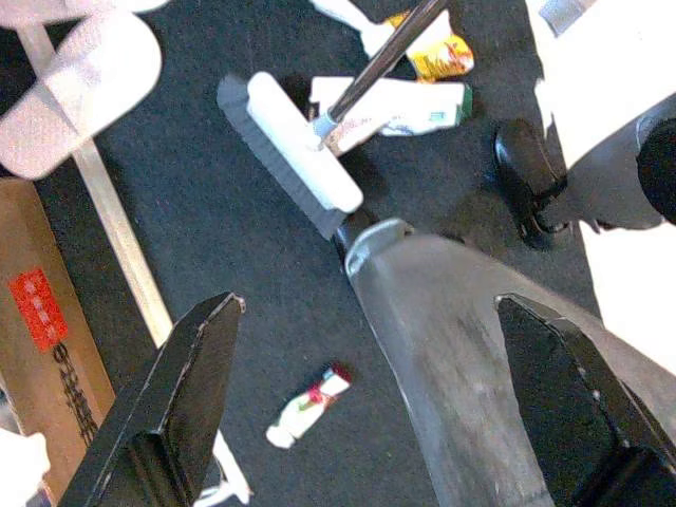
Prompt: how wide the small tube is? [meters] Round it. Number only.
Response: 0.05

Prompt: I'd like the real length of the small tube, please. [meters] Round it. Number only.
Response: 0.16

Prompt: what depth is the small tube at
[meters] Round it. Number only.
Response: 0.64

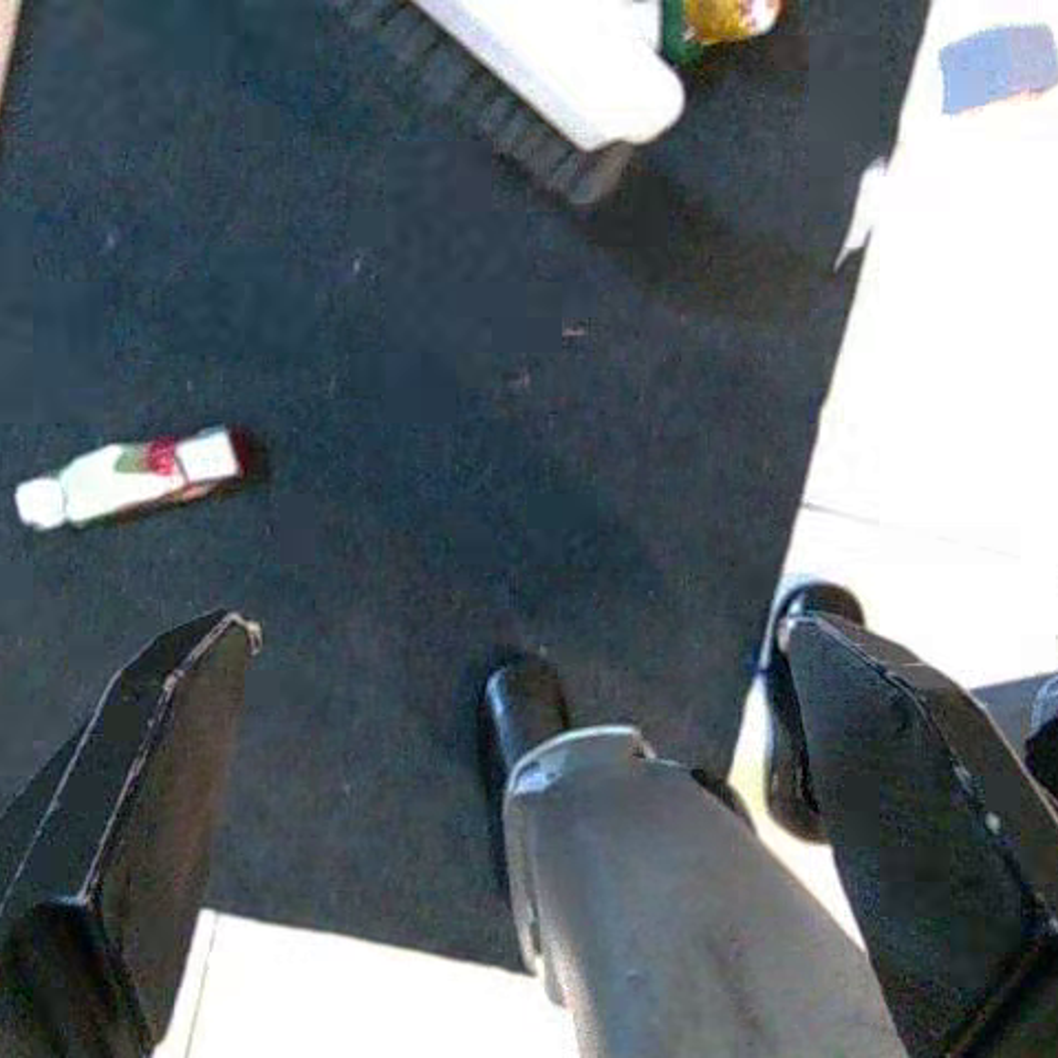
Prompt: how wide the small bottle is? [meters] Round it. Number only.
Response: 0.05

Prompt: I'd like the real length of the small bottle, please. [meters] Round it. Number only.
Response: 0.16

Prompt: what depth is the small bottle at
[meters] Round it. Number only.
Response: 0.62

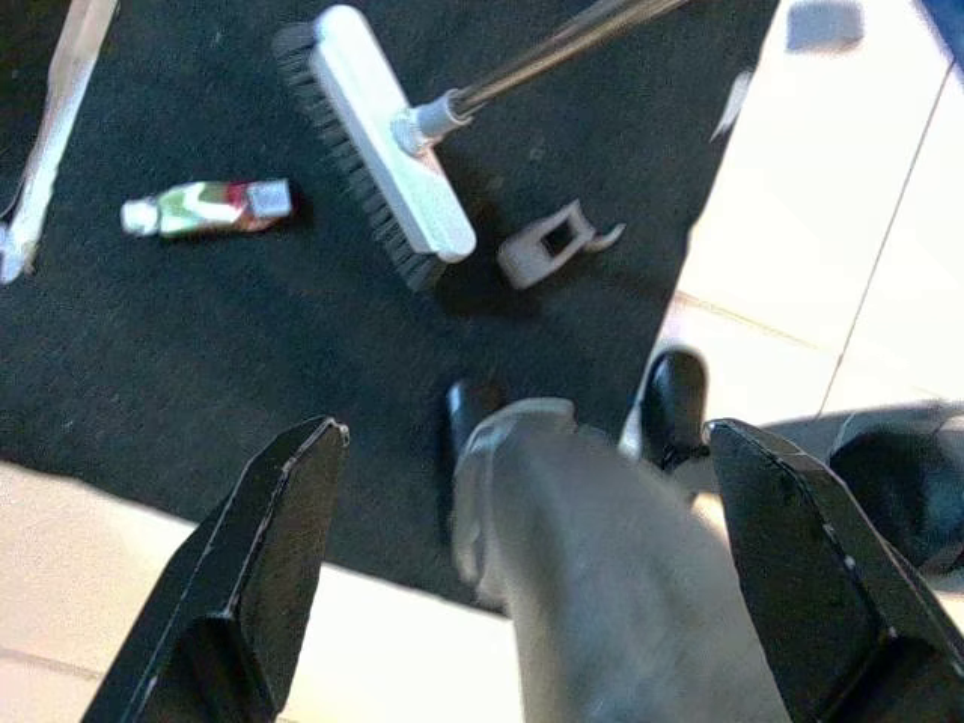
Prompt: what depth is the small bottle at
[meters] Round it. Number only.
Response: 0.58

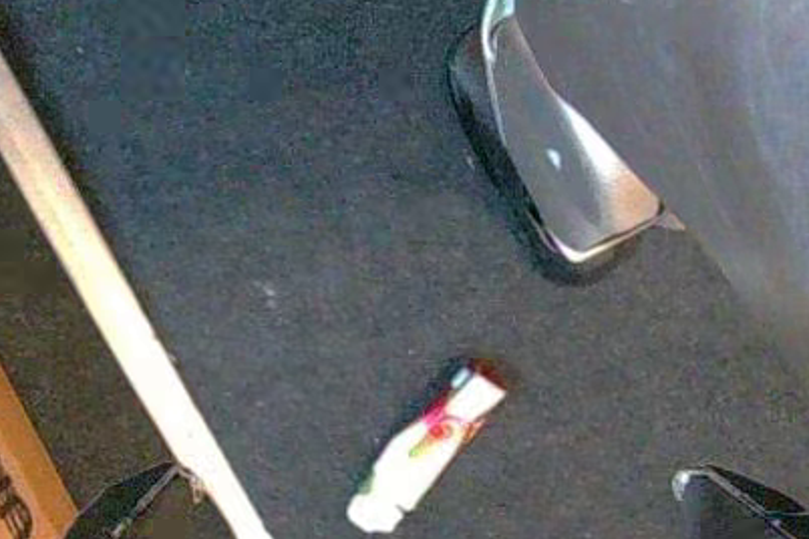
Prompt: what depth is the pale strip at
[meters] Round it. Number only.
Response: 0.61

